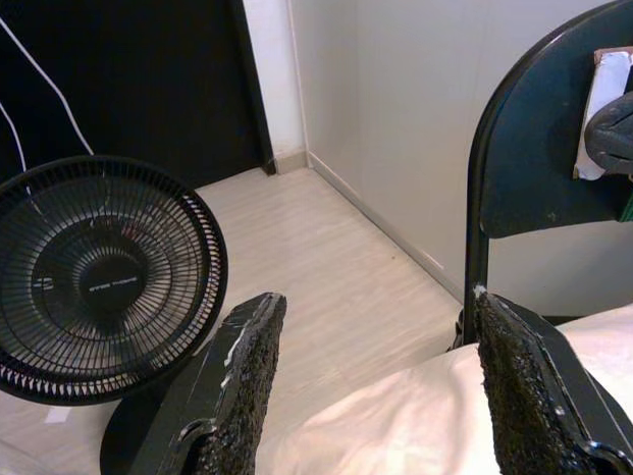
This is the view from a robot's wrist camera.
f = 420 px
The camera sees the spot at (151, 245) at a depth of 0.601 meters.
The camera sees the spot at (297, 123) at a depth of 1.461 meters.
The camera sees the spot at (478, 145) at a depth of 0.364 meters.
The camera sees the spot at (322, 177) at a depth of 1.496 meters.
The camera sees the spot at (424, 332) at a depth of 0.960 meters.
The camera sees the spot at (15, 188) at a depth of 0.479 meters.
